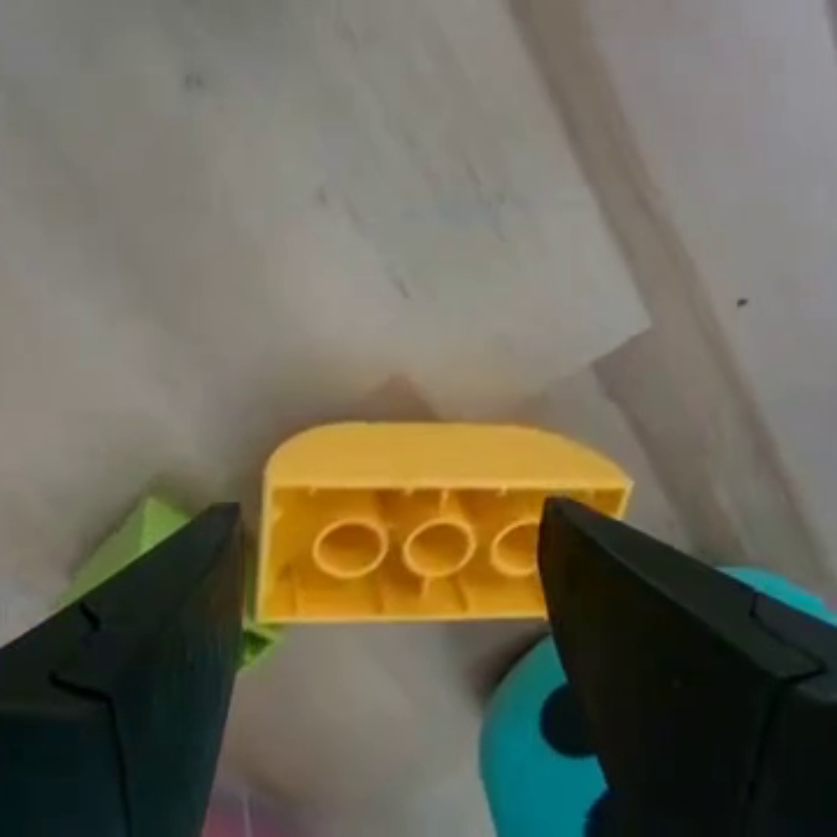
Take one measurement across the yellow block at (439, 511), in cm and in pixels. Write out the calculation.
Physical span ≈ 3.6 cm
Edge pixels: (437, 424), (442, 619)
Span in pixels = sqrt((442 - 437)^2 + (619 - 424)^2) = 195 px
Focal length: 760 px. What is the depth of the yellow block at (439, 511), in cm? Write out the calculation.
Distance = focal length * physical span / span in pixels = 760 * 3.6 / 195 = 14.0 cm
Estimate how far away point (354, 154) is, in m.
0.12
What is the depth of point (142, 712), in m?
0.06
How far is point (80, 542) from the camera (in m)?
0.15
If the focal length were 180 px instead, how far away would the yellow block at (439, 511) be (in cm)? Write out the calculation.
Distance = focal length * physical span / span in pixels = 180 * 3.6 / 195 = 3.3 cm
